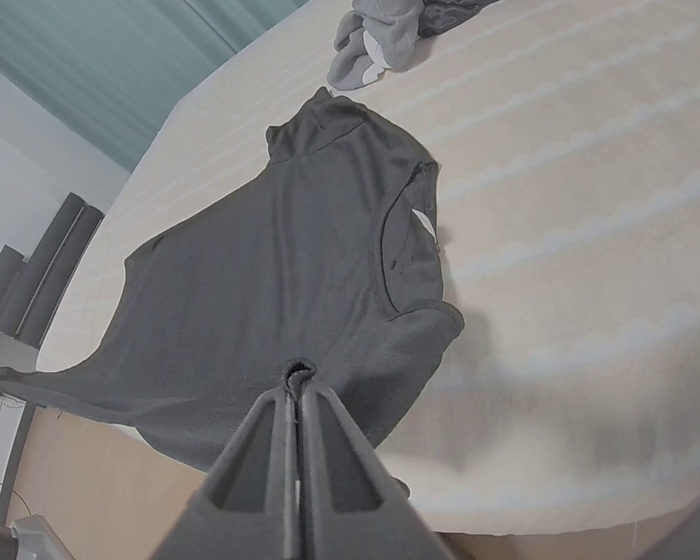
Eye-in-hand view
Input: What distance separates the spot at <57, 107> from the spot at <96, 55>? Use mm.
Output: Approximately 714 mm.
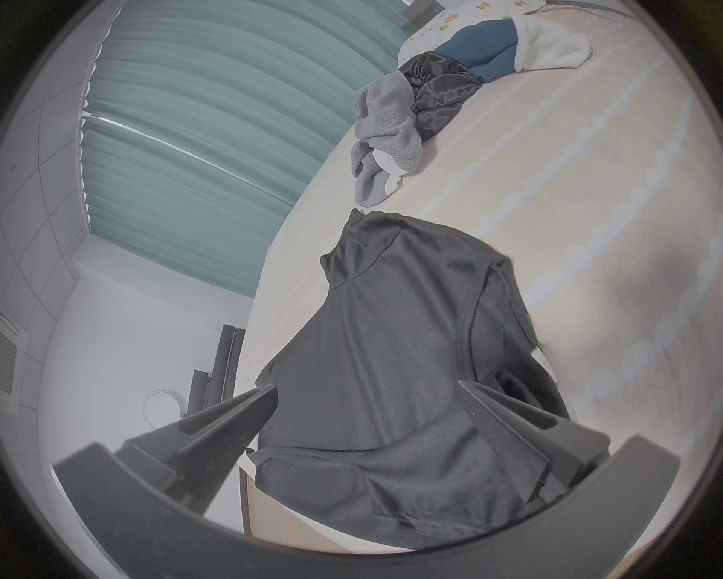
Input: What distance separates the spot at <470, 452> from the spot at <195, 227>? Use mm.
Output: Approximately 2340 mm.
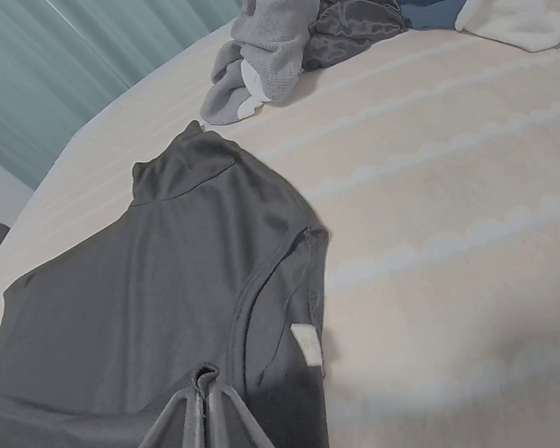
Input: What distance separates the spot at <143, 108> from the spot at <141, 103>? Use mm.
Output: Approximately 103 mm.
